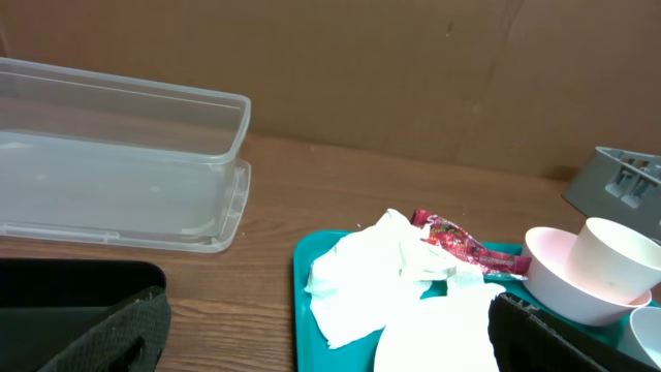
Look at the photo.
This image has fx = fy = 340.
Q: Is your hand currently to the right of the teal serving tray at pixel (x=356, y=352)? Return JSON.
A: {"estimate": false}
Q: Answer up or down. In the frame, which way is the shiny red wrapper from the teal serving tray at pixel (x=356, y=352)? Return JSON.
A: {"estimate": "up"}
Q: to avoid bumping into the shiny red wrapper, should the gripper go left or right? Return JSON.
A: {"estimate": "left"}
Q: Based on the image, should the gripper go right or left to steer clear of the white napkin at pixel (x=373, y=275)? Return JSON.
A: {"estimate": "left"}
